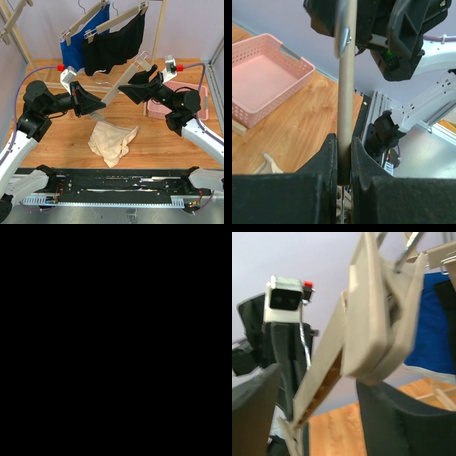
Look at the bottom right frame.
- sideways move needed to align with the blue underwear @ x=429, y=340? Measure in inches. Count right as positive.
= 6.7
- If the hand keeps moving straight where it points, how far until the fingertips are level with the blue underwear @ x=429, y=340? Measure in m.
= 0.127
